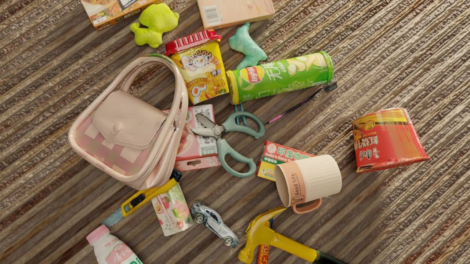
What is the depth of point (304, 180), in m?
0.618
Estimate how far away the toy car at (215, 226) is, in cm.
66.8
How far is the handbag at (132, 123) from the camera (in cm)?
61.3
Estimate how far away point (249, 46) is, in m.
0.708
